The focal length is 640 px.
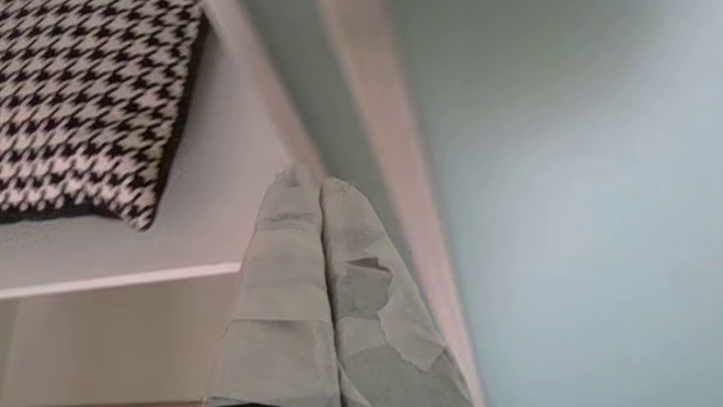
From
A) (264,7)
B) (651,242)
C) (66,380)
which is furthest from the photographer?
(66,380)

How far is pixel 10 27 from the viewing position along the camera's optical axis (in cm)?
52.6

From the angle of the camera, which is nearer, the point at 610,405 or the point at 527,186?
the point at 527,186

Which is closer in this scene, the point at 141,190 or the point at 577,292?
the point at 577,292

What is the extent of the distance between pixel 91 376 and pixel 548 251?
0.929 meters

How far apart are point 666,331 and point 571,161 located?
0.693 ft

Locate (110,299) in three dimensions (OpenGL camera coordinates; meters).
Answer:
(-0.439, -0.168, -1.061)

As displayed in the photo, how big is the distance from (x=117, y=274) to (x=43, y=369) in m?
0.643

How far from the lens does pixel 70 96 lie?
0.479m

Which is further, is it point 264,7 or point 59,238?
point 59,238

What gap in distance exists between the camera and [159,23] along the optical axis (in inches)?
20.69

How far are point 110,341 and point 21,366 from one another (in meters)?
0.179

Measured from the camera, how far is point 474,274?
0.303 m

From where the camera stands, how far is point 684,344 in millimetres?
415

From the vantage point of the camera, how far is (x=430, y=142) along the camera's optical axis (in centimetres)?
20.8

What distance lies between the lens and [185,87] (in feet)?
1.744

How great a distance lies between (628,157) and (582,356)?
0.786 ft

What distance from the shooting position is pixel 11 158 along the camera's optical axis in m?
0.481

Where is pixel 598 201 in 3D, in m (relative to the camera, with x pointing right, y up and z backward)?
(0.085, 0.000, -0.252)

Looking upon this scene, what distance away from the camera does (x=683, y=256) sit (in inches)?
11.79

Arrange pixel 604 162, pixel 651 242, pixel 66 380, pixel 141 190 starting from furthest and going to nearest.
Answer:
pixel 66 380 → pixel 141 190 → pixel 651 242 → pixel 604 162

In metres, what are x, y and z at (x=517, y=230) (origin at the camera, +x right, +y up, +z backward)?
(0.060, -0.011, -0.270)

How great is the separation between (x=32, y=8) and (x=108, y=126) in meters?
0.164
